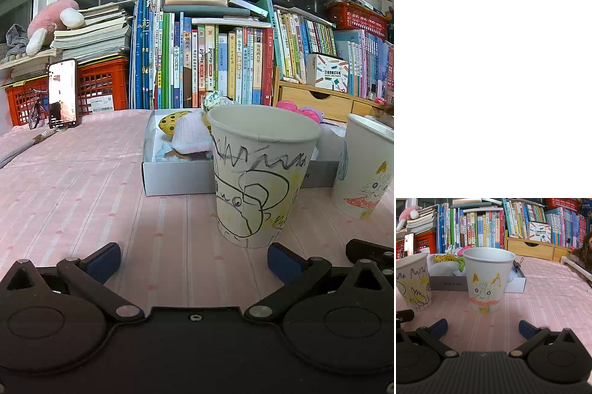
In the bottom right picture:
Query: What width must the gripper clear to close on the cat cup at column 487, row 279? A rough figure will do.
Result: 59 mm
Query: Give the depth of the cat cup at column 487, row 279 relative to the camera. A rough figure will do.
Result: 139 mm
Query: For the grey box at column 449, row 284 and the black-scribble cup at column 411, row 282, which is farther from the camera?
Result: the grey box
Query: How far from the camera would you say the binder clip at column 517, row 264 is? A rough figure will do.
Result: 277 mm
